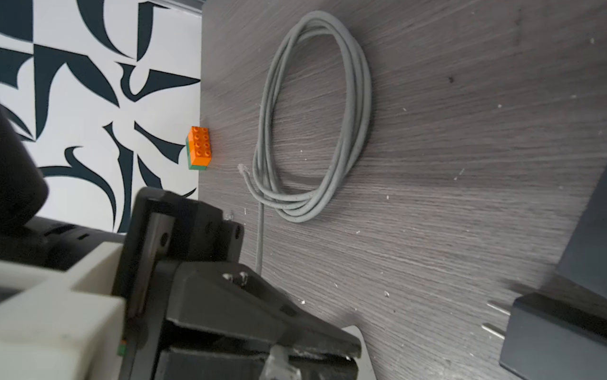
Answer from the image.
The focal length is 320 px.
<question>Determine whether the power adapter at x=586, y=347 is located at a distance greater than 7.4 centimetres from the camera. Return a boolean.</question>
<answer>true</answer>
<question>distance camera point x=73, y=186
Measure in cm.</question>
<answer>about 61.5 centimetres</answer>
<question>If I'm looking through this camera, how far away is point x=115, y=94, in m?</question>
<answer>about 0.648 metres</answer>
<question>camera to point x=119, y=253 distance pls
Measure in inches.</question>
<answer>about 5.0 inches</answer>
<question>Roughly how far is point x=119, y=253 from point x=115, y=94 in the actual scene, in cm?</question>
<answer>about 64.1 centimetres</answer>
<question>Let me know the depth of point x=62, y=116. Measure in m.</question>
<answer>about 0.602 metres</answer>
